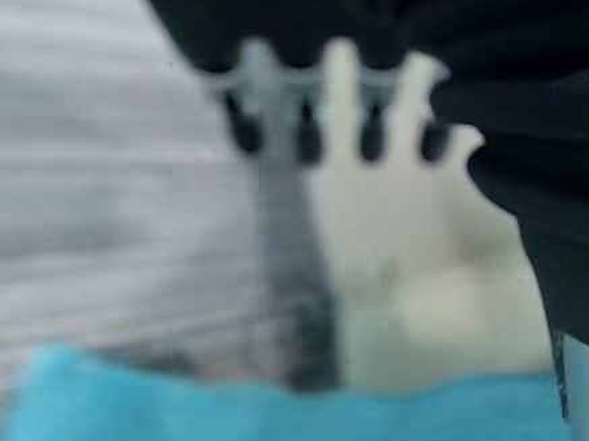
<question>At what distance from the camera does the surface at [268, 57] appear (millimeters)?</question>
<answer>118</answer>
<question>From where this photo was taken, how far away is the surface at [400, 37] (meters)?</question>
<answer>0.080</answer>
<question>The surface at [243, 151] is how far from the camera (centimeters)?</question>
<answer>16.3</answer>
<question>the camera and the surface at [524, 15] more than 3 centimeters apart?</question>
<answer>Yes.</answer>
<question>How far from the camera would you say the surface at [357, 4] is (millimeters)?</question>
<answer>77</answer>
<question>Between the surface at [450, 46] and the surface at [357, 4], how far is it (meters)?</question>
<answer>0.020</answer>
